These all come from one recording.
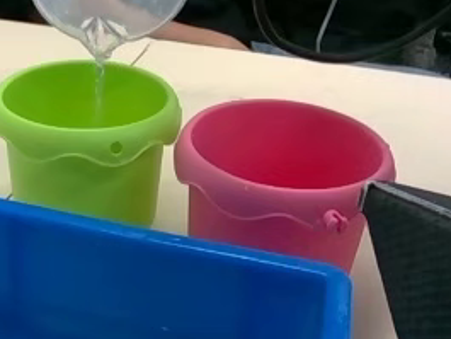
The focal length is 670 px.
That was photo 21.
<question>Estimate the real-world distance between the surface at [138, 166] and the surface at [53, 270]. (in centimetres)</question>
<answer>Approximately 10.7 cm.</answer>
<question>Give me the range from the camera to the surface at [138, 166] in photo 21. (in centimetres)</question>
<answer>Approximately 40.9 cm.</answer>
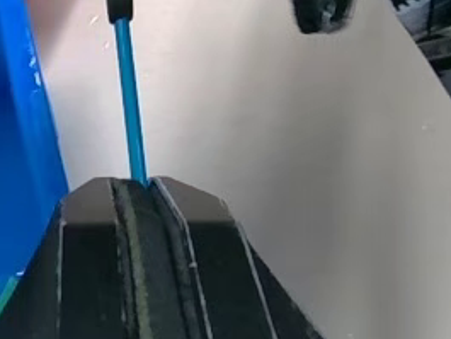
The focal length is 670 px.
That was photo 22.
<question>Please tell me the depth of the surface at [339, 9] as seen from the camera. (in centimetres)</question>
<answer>Approximately 10.0 cm.</answer>
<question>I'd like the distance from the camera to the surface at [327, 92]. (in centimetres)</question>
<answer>Approximately 33.3 cm.</answer>
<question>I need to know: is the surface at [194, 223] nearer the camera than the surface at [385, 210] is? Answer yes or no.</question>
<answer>Yes.</answer>
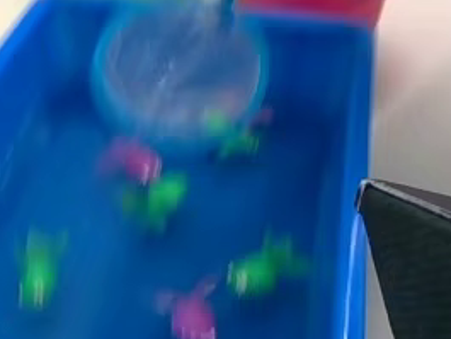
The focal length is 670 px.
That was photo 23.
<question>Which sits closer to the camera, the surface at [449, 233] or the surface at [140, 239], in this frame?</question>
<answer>The surface at [449, 233].</answer>
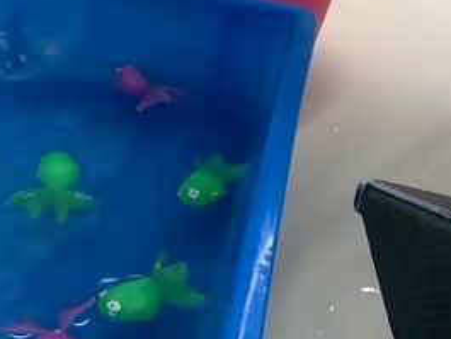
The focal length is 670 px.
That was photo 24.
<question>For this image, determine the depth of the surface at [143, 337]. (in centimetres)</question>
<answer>Approximately 24.6 cm.</answer>
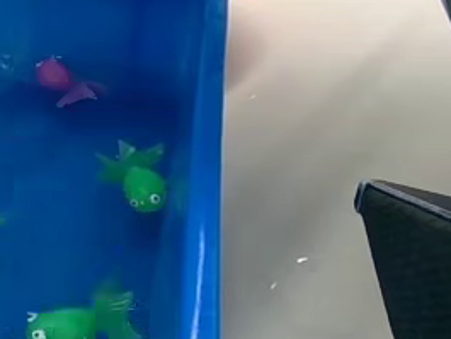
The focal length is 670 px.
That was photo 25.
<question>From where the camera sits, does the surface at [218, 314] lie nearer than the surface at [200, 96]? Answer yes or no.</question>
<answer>Yes.</answer>
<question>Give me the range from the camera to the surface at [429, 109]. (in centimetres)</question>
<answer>Approximately 43.5 cm.</answer>
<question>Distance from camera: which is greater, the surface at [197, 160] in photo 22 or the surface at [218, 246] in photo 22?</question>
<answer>The surface at [197, 160] in photo 22.</answer>
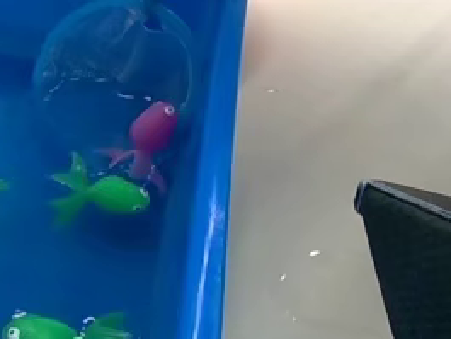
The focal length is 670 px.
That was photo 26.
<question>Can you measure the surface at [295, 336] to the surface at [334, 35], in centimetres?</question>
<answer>Approximately 25.4 cm.</answer>
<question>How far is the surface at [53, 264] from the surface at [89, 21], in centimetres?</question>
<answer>Approximately 12.4 cm.</answer>
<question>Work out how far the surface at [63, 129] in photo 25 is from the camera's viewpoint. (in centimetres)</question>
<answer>Approximately 31.9 cm.</answer>
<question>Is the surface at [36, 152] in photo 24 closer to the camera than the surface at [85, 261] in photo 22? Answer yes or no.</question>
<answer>No.</answer>
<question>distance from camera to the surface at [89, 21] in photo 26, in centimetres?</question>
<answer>Approximately 30.5 cm.</answer>
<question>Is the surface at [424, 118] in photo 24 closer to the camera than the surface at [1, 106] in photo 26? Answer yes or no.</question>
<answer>No.</answer>
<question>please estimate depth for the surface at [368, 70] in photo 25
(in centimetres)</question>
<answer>Approximately 45.9 cm.</answer>
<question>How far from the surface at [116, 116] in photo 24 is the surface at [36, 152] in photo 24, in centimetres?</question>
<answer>Approximately 5.3 cm.</answer>
